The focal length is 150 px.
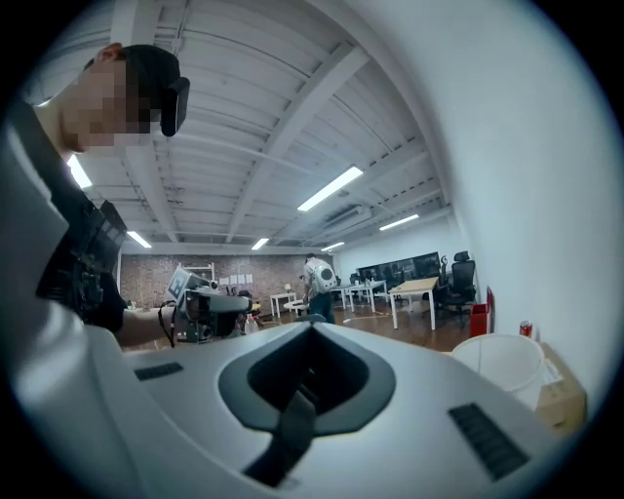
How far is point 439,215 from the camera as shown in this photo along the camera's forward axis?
327.4cm

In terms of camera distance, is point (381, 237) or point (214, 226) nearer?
point (214, 226)

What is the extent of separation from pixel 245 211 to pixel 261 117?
1.775 metres

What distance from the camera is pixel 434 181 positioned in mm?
2705

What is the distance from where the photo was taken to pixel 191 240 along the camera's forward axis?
329.7cm

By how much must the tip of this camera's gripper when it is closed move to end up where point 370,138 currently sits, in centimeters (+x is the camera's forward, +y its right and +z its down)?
(163.9, 85.1, -161.6)

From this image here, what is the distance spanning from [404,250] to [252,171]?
14.226 ft

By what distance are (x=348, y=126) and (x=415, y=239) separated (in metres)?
3.670

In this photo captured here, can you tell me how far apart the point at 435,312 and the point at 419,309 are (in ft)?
1.510

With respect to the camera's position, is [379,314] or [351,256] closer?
[379,314]

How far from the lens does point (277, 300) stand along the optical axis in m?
4.156

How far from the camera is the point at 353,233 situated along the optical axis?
4.522 metres

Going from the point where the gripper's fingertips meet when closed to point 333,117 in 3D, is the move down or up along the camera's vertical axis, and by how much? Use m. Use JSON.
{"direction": "up", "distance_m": 1.602}

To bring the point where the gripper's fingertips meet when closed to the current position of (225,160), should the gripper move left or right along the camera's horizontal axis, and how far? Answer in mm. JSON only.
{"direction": "left", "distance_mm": 1195}

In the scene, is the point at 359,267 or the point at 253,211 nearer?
the point at 253,211

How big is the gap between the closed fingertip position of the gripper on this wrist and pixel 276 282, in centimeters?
444.0

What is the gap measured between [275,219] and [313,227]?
114.0cm

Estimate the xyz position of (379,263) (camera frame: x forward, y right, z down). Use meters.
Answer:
(4.314, 2.100, 0.514)

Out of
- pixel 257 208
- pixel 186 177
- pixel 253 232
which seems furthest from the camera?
pixel 253 232

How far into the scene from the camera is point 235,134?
4.508ft

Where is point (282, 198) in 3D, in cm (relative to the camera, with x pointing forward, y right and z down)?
(280.5, -60.0, -97.5)

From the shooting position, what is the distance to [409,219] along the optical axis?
3.750 m

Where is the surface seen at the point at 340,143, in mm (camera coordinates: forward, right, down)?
(1800, 401, -1464)

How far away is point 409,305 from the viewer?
2.953 metres

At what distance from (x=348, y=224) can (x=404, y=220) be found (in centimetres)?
153.5

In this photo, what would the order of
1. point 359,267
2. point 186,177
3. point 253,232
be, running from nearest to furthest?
1. point 186,177
2. point 253,232
3. point 359,267

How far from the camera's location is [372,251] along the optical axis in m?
4.480
